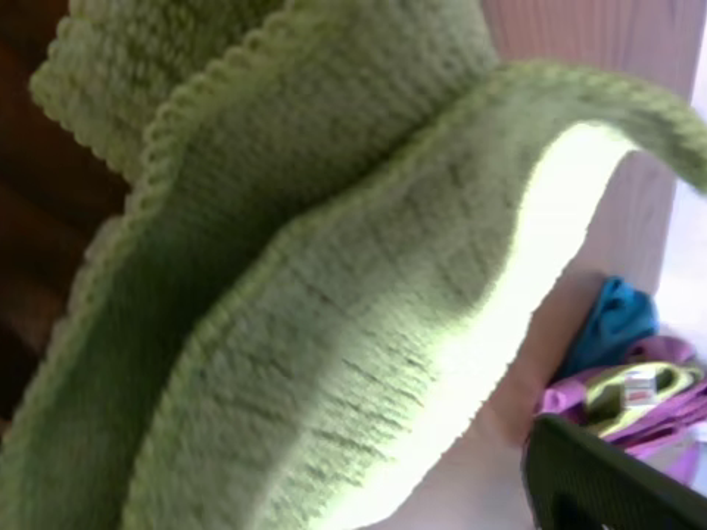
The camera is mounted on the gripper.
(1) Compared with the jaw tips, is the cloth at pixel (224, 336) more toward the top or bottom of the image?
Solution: top
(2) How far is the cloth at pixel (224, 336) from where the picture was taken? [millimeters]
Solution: 72mm
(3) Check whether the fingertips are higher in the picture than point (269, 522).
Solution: yes
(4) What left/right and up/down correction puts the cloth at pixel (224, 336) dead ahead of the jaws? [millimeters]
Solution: 10mm left, 31mm up
